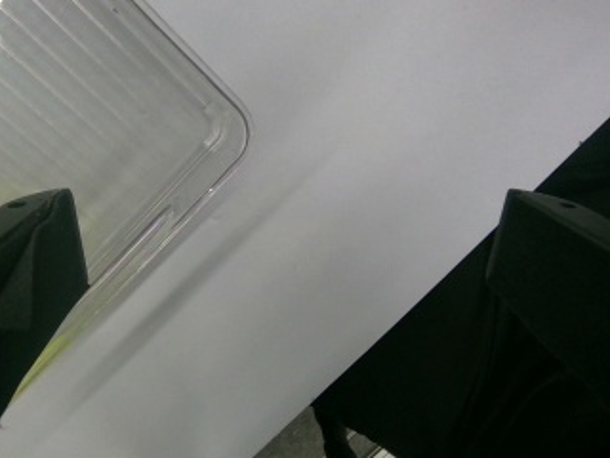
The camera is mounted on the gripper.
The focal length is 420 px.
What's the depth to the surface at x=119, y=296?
About 184 mm.
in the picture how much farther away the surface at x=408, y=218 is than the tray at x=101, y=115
About 53 mm.
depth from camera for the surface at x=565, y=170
About 330 mm.
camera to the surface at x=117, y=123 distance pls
About 165 mm.
